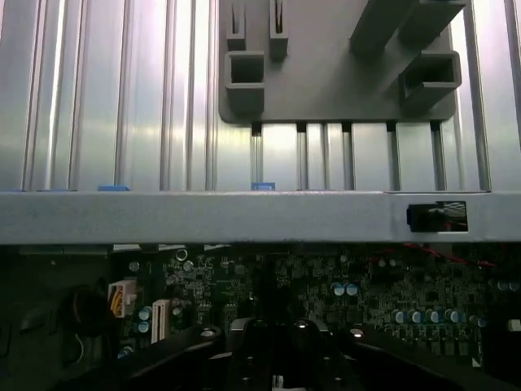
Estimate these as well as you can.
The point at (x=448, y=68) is 4.2 centimeters above the table.
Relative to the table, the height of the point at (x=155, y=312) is 2.9 centimeters.
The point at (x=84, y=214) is 16.8 centimeters above the table.
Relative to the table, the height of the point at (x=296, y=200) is 16.9 centimeters.
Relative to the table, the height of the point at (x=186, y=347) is 17.3 centimeters.
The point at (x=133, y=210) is 16.8 centimeters above the table.
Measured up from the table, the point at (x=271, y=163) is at 0.0 centimeters.
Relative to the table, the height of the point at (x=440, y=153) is 0.0 centimeters.
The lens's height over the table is 27.0 centimeters.
